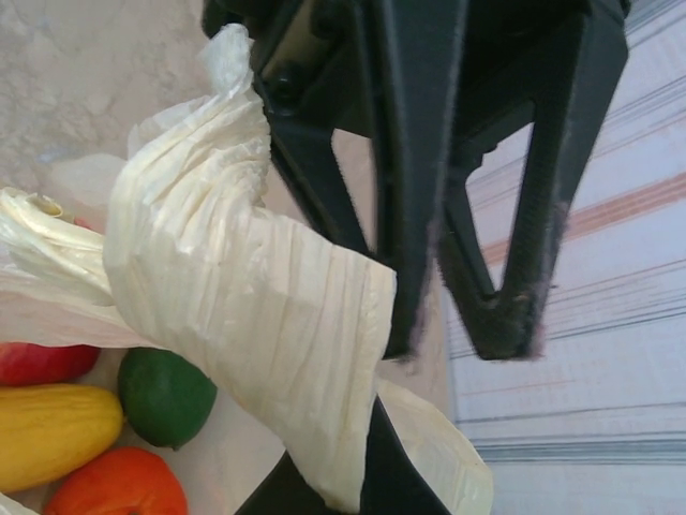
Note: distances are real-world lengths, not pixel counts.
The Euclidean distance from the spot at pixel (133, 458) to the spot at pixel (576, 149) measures 27.3 cm.
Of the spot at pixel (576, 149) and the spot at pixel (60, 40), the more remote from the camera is the spot at pixel (60, 40).
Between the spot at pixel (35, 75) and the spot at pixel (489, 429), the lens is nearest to the spot at pixel (35, 75).
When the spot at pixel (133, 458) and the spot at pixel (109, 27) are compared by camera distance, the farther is the spot at pixel (109, 27).
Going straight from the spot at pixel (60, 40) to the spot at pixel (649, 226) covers 62.5 cm.
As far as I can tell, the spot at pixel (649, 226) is 48.3 cm from the camera.
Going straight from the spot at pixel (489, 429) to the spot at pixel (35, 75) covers 60.3 cm.
